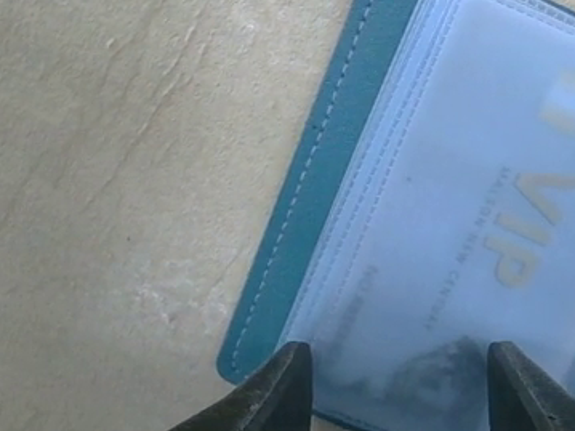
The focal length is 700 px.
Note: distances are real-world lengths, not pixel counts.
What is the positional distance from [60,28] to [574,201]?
11.7 centimetres

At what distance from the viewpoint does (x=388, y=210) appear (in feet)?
0.504

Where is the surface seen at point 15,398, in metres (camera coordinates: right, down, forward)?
(-0.065, 0.044, 0.176)

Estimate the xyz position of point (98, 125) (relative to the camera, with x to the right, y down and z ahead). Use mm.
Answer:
(-40, -19, 164)

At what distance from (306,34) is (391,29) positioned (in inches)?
0.71

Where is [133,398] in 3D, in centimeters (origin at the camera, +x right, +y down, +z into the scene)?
(-3.6, 4.4, 17.1)

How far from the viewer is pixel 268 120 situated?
0.157 metres

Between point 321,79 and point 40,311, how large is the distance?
8.5 cm

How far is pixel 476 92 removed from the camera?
0.147 m

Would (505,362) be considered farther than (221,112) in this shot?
No

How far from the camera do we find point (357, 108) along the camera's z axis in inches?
5.98

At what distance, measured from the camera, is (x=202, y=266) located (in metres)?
0.164

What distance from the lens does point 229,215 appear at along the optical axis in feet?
0.528

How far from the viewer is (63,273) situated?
0.557 ft

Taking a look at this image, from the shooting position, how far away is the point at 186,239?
0.163m

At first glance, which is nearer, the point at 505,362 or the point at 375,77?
the point at 505,362

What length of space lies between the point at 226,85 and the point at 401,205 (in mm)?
46

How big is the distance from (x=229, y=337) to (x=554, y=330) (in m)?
0.075

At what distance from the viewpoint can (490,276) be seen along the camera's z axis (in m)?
0.150

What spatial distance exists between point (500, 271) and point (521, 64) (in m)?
0.045

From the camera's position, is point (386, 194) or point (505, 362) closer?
point (505, 362)
